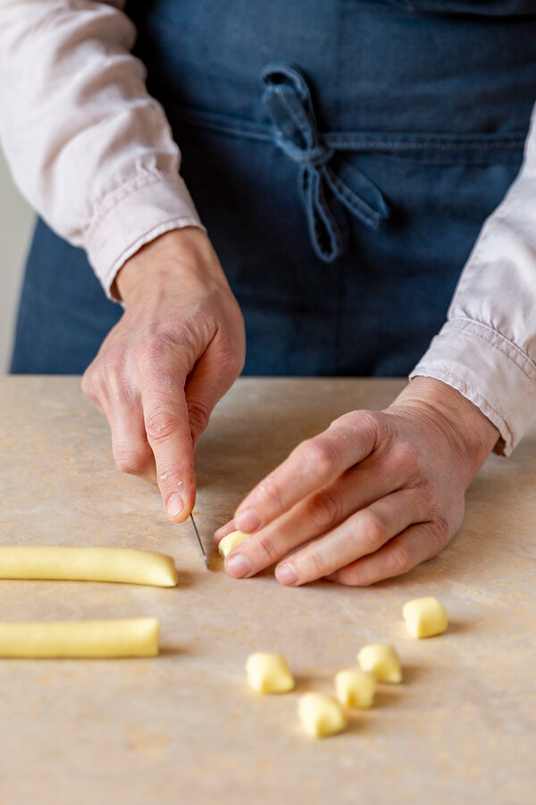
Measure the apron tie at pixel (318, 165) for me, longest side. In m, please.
0.168 m

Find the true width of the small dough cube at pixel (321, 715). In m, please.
0.023 m

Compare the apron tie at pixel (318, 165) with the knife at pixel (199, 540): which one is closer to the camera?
the knife

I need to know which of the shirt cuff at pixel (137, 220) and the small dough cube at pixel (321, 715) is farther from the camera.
the shirt cuff

